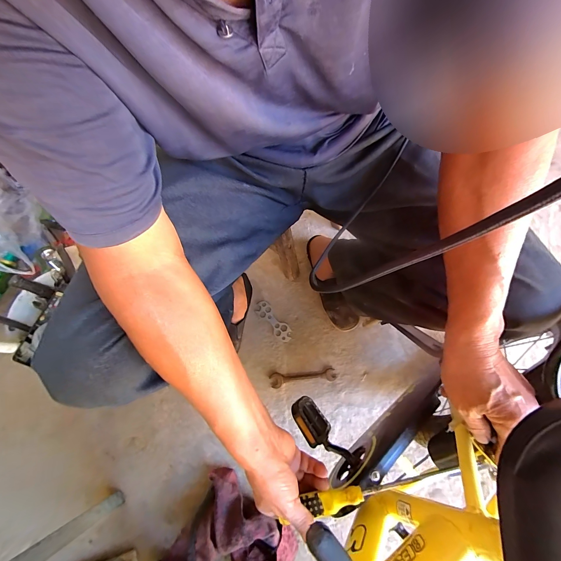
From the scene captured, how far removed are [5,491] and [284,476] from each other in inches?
30.34

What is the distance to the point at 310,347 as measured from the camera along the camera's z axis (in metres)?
0.66

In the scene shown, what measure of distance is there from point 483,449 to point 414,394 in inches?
6.13

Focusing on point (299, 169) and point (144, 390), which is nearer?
point (144, 390)

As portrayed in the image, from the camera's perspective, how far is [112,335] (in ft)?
0.79

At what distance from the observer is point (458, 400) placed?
27.0 cm

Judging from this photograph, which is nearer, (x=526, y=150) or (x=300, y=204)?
(x=526, y=150)

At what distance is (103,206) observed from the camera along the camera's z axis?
0.18m

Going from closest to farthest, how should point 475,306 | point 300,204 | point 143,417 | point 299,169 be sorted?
1. point 475,306
2. point 299,169
3. point 300,204
4. point 143,417

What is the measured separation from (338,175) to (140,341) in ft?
1.04

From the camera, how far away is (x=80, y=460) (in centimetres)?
61.6

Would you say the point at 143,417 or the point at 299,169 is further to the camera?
the point at 143,417

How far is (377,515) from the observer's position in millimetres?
344

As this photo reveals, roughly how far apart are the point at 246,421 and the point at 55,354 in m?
0.19

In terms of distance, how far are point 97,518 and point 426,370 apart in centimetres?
76.7

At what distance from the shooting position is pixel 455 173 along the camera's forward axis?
0.820 ft

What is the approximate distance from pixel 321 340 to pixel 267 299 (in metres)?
0.18

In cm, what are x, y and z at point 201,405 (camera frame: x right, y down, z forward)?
(-7.8, 12.4, 25.5)

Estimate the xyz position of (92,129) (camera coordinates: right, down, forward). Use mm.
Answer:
(-112, -90, 154)

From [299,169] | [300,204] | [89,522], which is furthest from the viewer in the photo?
[89,522]

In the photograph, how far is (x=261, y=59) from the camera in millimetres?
195

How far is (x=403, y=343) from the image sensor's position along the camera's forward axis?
0.66 m

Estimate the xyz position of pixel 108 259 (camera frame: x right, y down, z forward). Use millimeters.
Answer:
(-135, -17, 202)
